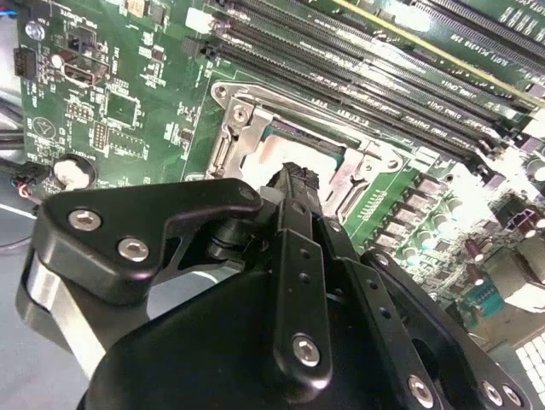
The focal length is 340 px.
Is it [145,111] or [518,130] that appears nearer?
[518,130]

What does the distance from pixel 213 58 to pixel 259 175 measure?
0.062 m

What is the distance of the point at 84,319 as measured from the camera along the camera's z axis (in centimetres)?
6.3

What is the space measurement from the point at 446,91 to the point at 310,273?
116mm

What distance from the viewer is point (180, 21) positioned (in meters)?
0.145

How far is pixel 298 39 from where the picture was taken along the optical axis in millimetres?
143

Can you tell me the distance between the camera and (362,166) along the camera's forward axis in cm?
17.4

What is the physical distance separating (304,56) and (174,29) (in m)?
0.059

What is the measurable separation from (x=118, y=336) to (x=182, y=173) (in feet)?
0.447

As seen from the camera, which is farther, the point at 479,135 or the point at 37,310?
the point at 479,135

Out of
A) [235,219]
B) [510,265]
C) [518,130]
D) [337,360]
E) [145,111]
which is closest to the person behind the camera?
[337,360]

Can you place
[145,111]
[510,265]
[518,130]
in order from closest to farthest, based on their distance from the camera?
[518,130]
[145,111]
[510,265]

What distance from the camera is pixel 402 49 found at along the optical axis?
0.142m

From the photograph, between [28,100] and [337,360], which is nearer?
[337,360]

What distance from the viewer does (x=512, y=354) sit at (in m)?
0.200

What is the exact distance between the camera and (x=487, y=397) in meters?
0.075

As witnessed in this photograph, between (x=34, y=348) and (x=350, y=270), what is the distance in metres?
0.158

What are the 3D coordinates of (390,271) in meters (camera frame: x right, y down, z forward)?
(0.039, 0.022, 0.112)

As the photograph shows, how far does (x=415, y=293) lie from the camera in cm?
10.5

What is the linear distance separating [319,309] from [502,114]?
0.455 feet

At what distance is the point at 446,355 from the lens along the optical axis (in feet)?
0.296

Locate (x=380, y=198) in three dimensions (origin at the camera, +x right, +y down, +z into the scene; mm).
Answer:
(60, -4, 189)

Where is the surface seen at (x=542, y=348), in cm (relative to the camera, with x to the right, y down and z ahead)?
(14.9, 7.9, 18.5)
